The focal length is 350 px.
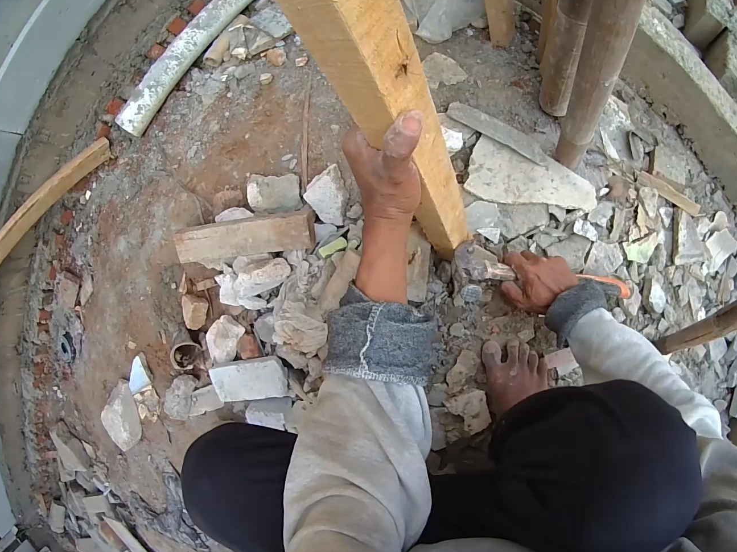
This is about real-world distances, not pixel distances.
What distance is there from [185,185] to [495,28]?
2.370ft

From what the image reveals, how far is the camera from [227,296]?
0.63 meters

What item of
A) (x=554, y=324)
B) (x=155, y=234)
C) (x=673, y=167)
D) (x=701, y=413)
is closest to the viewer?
(x=701, y=413)

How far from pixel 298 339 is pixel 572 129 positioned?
0.57 meters

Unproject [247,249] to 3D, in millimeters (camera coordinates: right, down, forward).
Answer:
(-213, -48, 588)

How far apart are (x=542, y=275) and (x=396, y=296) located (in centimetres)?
25.3

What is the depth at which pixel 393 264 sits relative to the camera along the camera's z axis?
0.996 feet

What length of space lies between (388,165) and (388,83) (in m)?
0.07

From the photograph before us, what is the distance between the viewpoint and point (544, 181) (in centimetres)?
55.1

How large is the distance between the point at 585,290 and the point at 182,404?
829 mm

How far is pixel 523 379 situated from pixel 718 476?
1.205ft

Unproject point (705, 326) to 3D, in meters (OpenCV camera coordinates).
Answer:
(0.411, 0.052, 0.279)

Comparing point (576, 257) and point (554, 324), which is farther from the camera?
point (576, 257)

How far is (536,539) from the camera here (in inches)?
6.94

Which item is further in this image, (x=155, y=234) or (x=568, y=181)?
(x=155, y=234)

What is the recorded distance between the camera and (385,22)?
0.17 metres

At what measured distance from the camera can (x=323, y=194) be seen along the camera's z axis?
0.60 meters

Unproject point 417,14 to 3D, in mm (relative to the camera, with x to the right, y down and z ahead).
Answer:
(75, -564, 592)

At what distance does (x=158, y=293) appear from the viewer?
696 mm

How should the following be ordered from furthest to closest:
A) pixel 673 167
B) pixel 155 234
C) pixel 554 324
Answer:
pixel 155 234 > pixel 673 167 > pixel 554 324

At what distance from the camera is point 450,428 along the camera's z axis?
0.55m

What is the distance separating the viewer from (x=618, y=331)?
0.36 meters

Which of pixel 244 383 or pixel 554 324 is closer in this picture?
pixel 554 324
